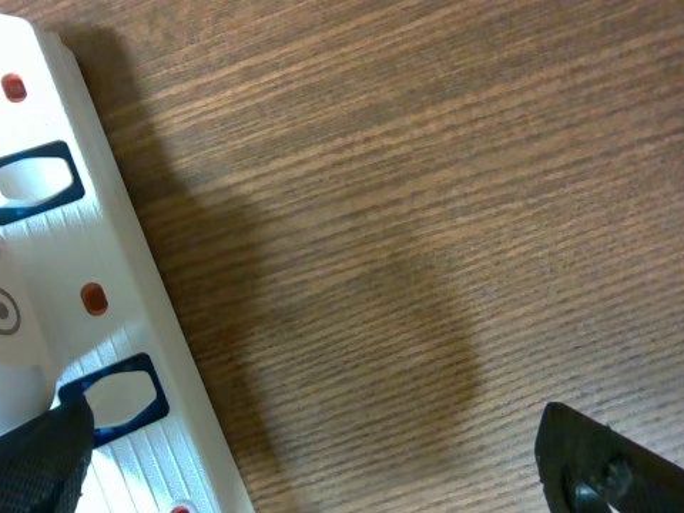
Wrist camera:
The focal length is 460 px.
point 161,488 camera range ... 10.1 centimetres.
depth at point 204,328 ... 12.1 centimetres.
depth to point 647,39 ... 11.8 centimetres.
